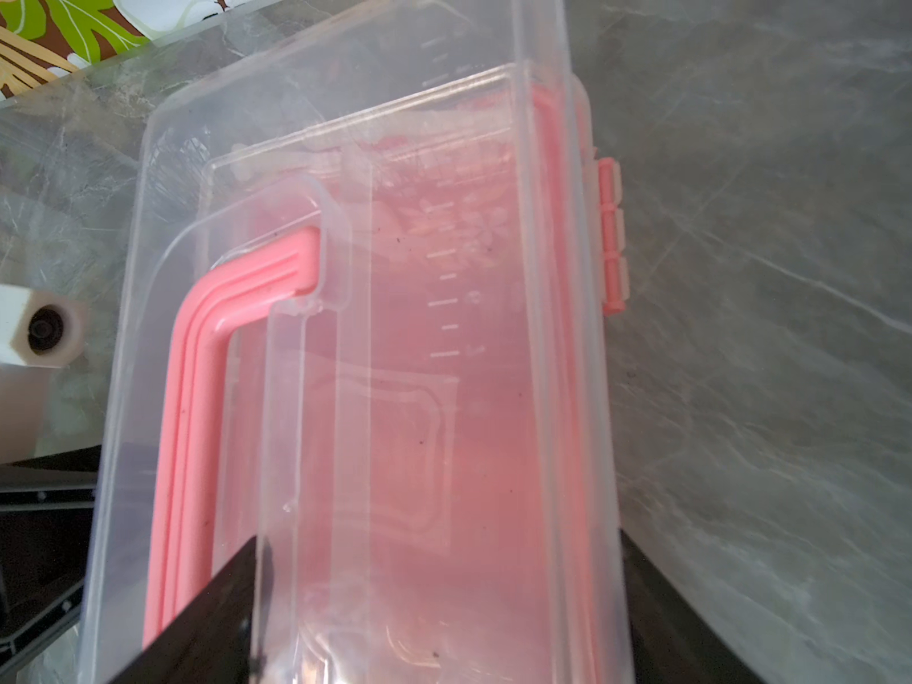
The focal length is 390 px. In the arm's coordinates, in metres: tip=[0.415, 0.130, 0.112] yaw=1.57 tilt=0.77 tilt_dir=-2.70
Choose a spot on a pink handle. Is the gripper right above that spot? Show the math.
Pink handle: pixel (233, 295)
Where the gripper would land: (502, 493)
Error right in the picture: about -0.034 m
Error up in the picture: about 0.058 m
Picture right, in the arm's axes = (cos(yaw), sin(yaw)) = (cos(1.57), sin(1.57)) = (0.001, 1.000)
Picture up, in the arm's axes = (-sin(yaw), cos(yaw)) = (-1.000, 0.001)
Move = error right * picture right + error up * picture up = -0.034 * (0.001, 1.000) + 0.058 * (-1.000, 0.001) = (-0.058, -0.034) m
Target = tip + move = (0.415, 0.130) + (-0.058, -0.034) = (0.357, 0.096) m
Length of the move = sqrt((-0.058)^2 + (-0.034)^2) = 0.067 m
Lined up (within 0.02 m)? 0.067 >= 0.02, so no
